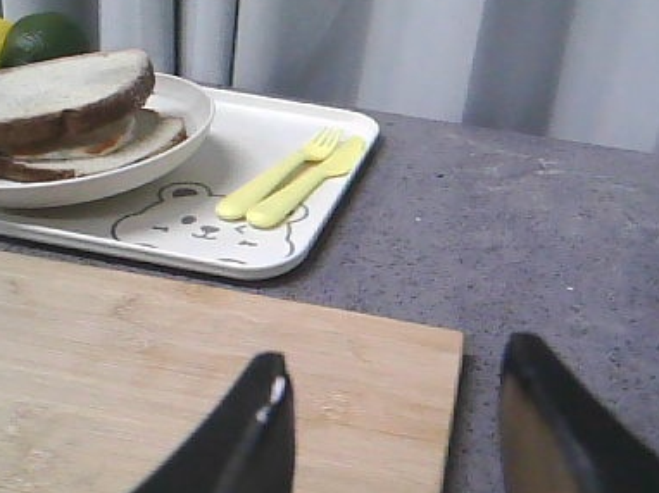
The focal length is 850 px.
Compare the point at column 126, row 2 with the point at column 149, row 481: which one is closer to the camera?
It looks like the point at column 149, row 481 is nearer.
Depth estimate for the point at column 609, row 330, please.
That's 48.3 cm.
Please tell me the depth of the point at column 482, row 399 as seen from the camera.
42.3 cm, roughly.
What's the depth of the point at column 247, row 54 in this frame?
Roughly 77.8 cm.
